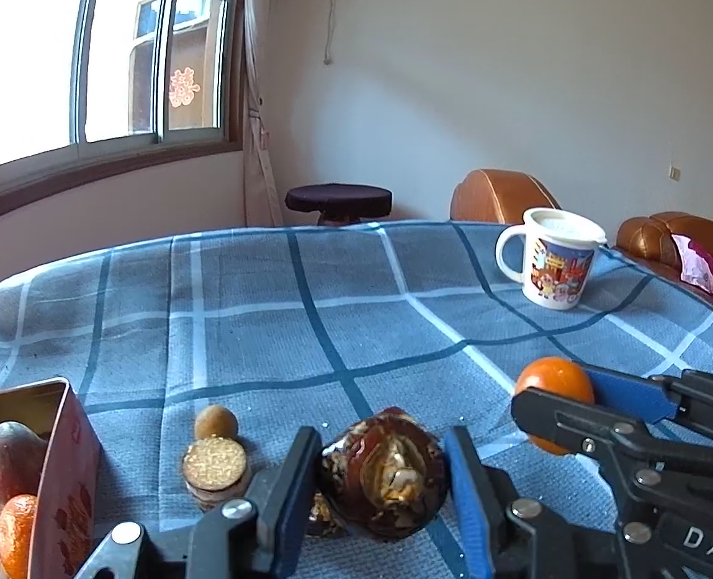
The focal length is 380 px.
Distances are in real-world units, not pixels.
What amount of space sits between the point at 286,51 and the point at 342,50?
14.89 inches

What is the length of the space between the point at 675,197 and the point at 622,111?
0.76 meters

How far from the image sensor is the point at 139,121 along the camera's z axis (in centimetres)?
143.3

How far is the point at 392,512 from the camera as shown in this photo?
0.09m

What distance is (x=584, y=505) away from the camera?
15.5 centimetres

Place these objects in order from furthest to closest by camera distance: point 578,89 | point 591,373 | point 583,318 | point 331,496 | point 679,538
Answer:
point 578,89 → point 583,318 → point 591,373 → point 331,496 → point 679,538

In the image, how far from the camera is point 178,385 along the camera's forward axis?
0.808 feet

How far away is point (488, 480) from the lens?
0.267ft

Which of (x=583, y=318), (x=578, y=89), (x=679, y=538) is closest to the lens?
(x=679, y=538)

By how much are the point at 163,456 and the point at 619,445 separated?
22.6 cm

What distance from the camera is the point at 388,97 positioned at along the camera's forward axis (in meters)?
2.23

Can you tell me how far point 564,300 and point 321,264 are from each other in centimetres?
27.6

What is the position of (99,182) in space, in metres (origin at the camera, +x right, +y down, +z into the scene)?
(-0.965, -0.436, 1.154)

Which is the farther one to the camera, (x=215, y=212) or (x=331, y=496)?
(x=215, y=212)

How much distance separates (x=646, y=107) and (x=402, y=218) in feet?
6.49

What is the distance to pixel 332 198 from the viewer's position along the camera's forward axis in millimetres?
2004

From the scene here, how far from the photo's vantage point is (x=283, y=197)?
2.58 meters

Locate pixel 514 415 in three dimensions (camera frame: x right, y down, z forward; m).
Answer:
(0.061, 0.047, 0.131)

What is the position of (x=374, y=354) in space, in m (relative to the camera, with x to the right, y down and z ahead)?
(0.014, 0.051, 0.298)

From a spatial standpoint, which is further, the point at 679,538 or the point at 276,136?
the point at 276,136

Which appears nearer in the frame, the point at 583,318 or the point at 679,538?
the point at 679,538

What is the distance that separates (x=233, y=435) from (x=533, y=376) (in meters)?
0.16

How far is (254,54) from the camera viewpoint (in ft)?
6.30
